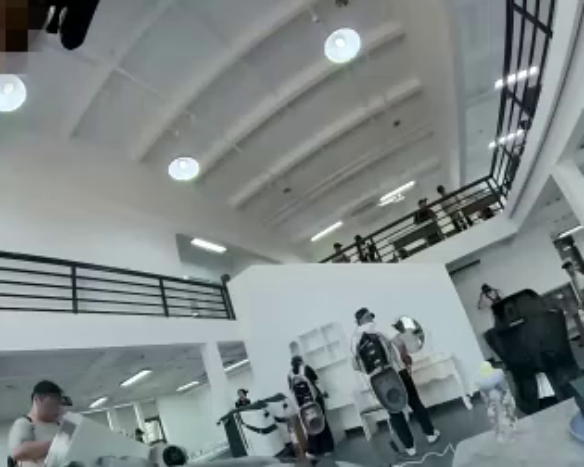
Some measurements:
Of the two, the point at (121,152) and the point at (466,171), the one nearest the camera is the point at (121,152).
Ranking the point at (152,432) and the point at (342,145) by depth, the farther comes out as the point at (342,145).
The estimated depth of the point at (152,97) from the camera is 5.07 m.
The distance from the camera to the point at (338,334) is 4.28 m.
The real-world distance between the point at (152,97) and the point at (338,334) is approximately 5.43 m.
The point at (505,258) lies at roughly 5.20 m from the camera.
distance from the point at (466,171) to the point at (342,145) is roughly 3.78 m
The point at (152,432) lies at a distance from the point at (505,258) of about 8.82 m.
